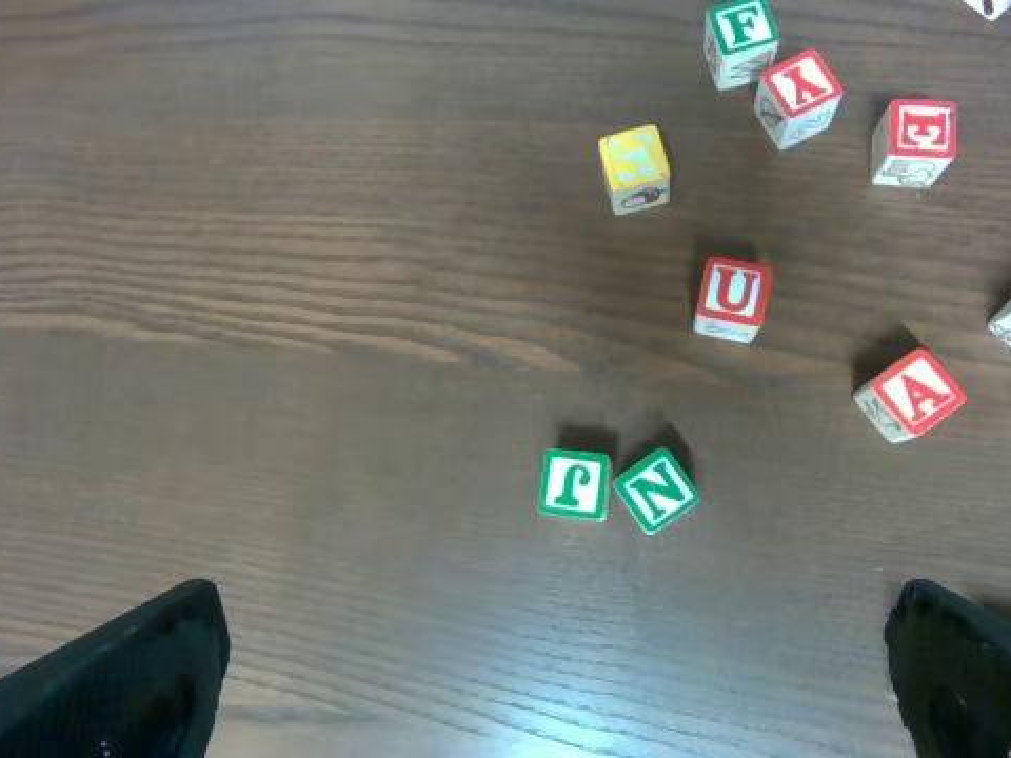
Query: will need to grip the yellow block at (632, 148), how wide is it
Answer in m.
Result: I'd say 0.030 meters.
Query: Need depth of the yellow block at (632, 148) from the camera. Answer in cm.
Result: It's about 34.3 centimeters away.
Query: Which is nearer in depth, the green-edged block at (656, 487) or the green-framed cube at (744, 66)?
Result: The green-edged block is closest.
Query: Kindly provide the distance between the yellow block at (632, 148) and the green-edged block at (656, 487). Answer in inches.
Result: My estimate is 6.6 inches.
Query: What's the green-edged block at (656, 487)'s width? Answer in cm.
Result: Looks like 2.9 centimeters.
